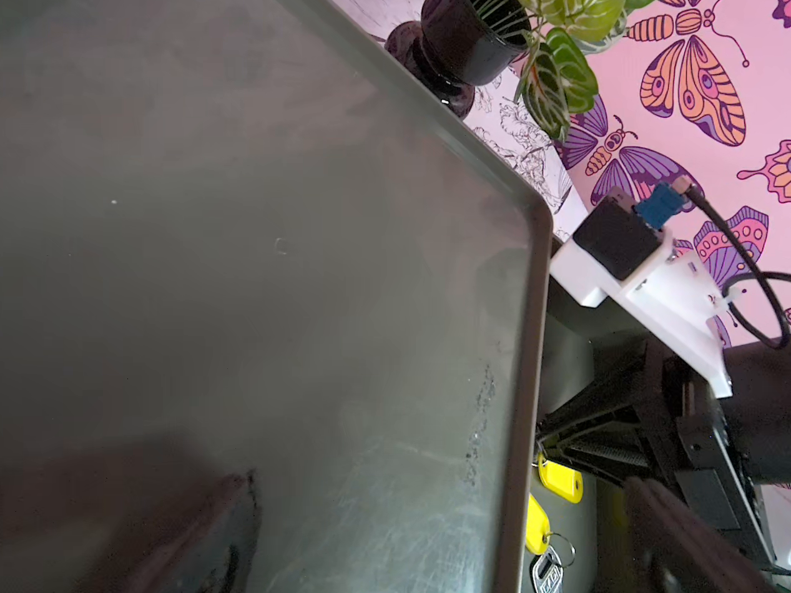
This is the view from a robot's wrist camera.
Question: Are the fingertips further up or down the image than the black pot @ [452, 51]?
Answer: down

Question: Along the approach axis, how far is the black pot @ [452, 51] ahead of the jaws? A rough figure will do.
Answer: roughly 34 cm

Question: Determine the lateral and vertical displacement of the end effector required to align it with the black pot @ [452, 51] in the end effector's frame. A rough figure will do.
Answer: 1 cm right, 8 cm up

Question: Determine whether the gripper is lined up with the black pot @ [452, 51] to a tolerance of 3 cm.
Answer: nope

